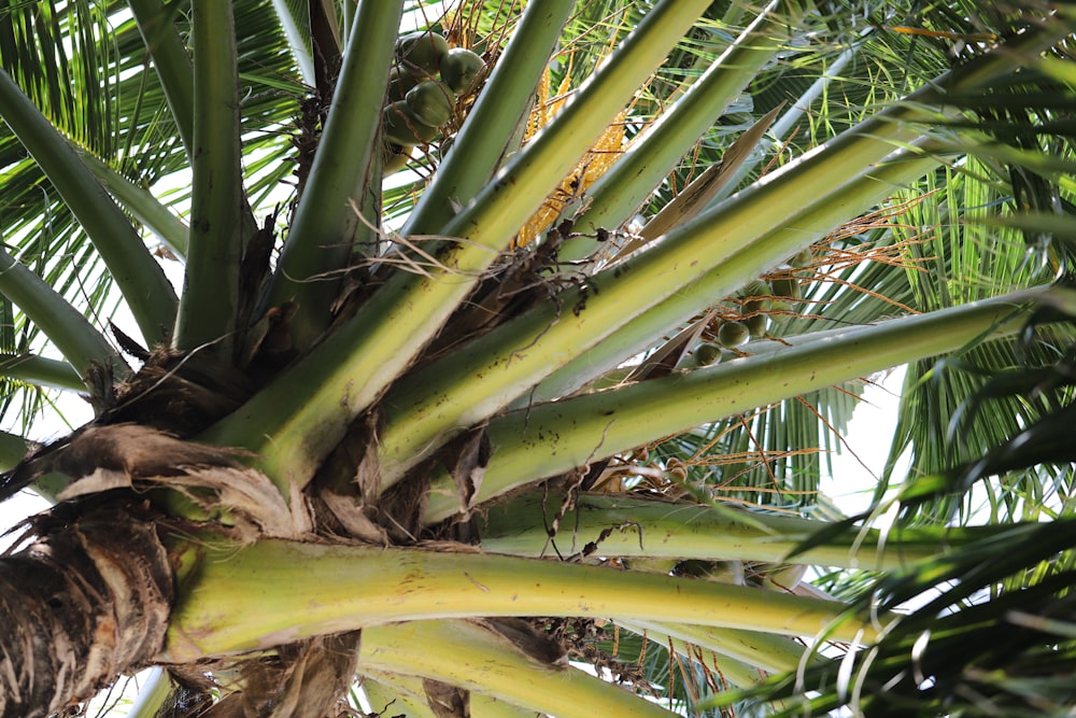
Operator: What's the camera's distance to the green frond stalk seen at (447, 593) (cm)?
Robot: Maybe 285.7 centimeters.
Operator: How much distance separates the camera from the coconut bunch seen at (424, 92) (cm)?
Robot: 361.9 centimeters, roughly.
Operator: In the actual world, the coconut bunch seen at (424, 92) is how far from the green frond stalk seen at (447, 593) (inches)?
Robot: 51.5 inches
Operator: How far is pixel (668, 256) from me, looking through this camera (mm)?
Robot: About 2896 millimeters.
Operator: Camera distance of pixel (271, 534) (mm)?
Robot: Roughly 2828 millimeters from the viewpoint.
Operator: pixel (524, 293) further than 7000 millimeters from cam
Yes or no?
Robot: No.
